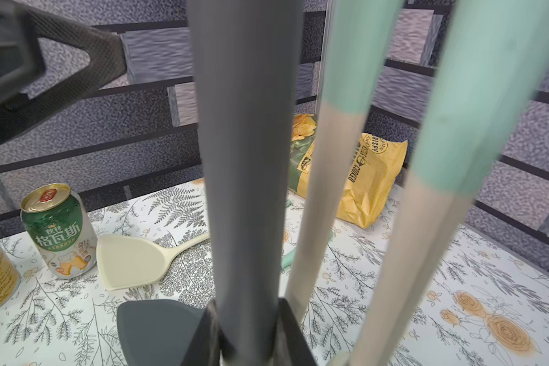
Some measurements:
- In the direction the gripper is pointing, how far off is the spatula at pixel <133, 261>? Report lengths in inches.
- 7.9 inches
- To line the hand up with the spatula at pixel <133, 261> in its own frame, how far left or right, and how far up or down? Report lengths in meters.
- Left: 0.151 meters / down: 0.184 meters
